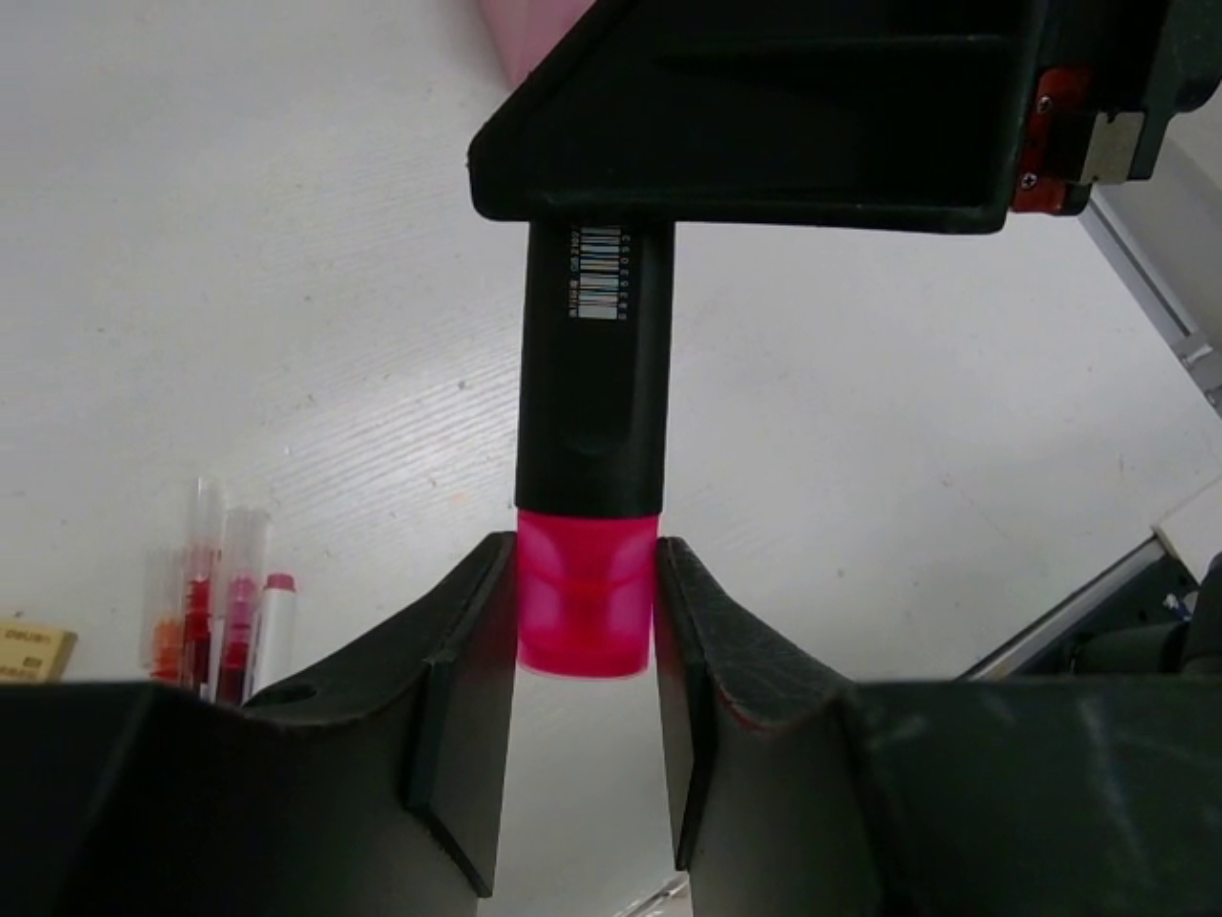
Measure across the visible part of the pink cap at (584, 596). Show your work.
Physical size ≈ 3.0 cm
Opposite edges: (581, 675), (588, 520)
Size in pixels = sqrt((588 - 581)^2 + (675 - 520)^2) = 155 px
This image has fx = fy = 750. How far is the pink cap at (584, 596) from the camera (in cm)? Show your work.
Depth = focal length * physical size / size in pixels = 750 * 3.0 / 155 = 14.5 cm
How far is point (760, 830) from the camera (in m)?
0.05
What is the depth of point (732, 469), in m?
0.38
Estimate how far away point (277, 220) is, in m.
0.36
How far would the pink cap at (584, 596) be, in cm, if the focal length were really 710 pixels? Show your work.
Depth = focal length * physical size / size in pixels = 710 * 3.0 / 155 = 13.7 cm
